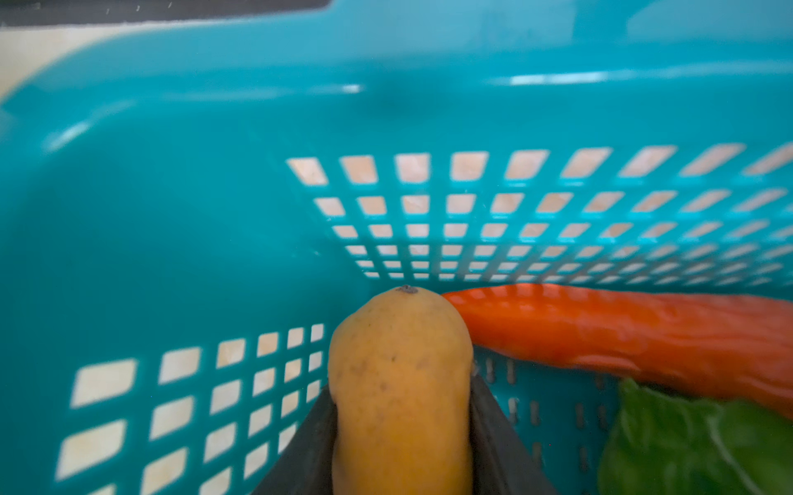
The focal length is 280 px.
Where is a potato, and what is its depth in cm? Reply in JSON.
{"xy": [400, 356], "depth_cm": 7.4}
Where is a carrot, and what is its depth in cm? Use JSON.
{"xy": [711, 346], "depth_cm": 9.0}
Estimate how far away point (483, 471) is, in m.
0.073
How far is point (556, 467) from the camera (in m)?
0.115
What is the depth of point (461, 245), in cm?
9.3
